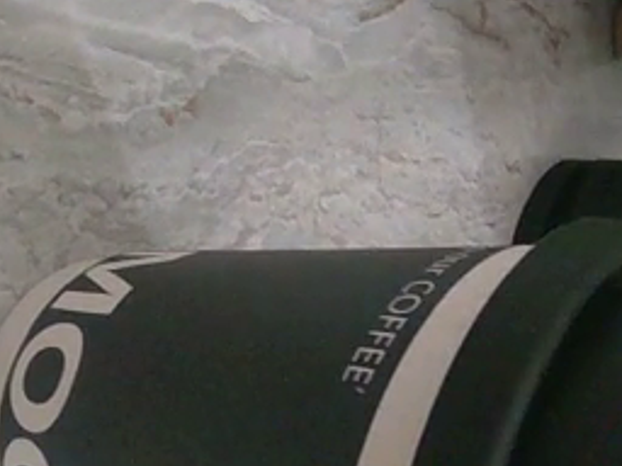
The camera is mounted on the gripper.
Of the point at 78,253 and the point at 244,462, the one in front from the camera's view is the point at 244,462.
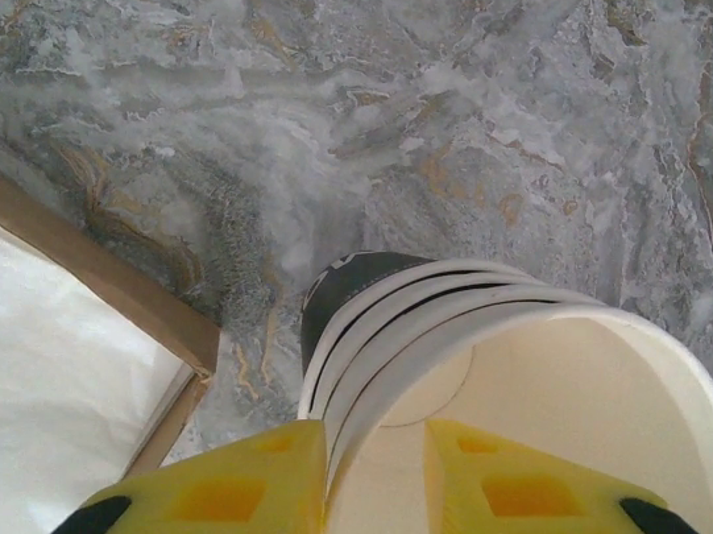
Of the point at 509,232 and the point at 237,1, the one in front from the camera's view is the point at 237,1.
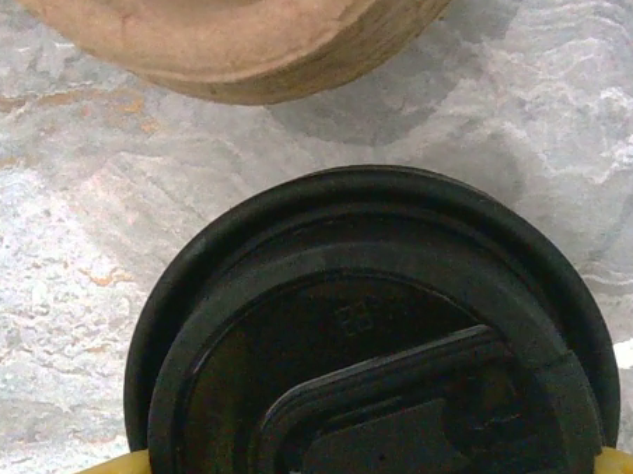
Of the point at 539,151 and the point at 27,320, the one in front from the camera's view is the point at 539,151.
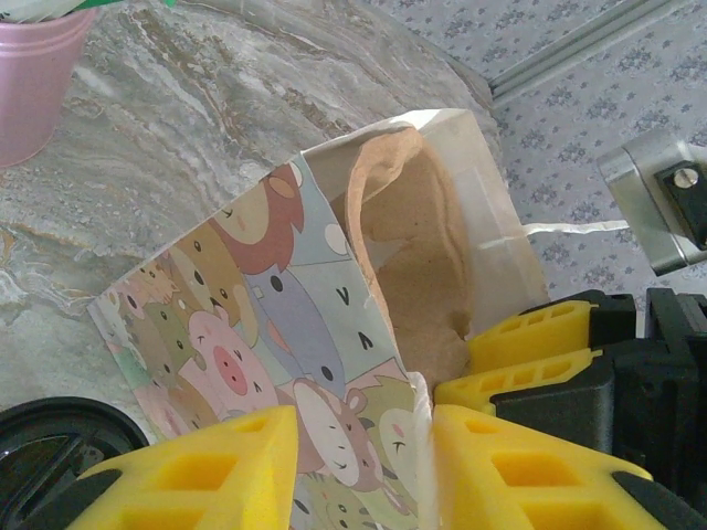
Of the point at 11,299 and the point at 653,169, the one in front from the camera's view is the point at 653,169.
